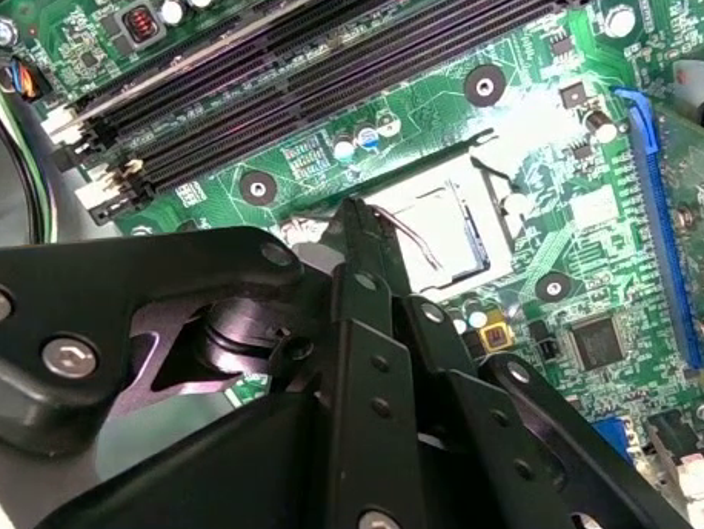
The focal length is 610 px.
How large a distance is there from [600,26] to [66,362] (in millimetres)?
166

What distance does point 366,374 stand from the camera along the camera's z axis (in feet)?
0.292

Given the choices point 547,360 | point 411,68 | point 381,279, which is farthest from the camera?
point 547,360

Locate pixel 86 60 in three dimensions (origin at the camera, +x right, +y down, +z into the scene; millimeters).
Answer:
(-78, -60, 174)

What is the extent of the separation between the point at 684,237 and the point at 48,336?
0.575 ft

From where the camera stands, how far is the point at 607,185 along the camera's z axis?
0.197m

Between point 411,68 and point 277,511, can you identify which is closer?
point 277,511

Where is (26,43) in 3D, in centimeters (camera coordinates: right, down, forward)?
(-9.5, -6.5, 17.2)

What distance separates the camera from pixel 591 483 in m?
0.103

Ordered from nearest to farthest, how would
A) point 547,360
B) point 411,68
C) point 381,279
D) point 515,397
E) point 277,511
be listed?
point 277,511
point 515,397
point 381,279
point 411,68
point 547,360

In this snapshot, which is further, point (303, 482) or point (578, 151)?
point (578, 151)

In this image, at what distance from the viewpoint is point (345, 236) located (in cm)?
14.4

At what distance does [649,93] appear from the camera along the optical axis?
0.184 metres

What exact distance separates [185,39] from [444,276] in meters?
0.110

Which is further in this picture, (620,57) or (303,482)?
(620,57)

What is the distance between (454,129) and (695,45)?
7.0 centimetres

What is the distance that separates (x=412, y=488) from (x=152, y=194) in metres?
0.143

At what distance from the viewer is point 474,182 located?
0.194 meters

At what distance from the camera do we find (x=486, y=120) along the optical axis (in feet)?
0.613

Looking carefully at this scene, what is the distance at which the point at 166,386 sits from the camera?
10.1 centimetres

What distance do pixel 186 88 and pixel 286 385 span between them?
0.339 feet

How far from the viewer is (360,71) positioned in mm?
176

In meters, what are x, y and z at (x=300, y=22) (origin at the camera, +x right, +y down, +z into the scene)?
(-0.014, -0.066, 0.165)
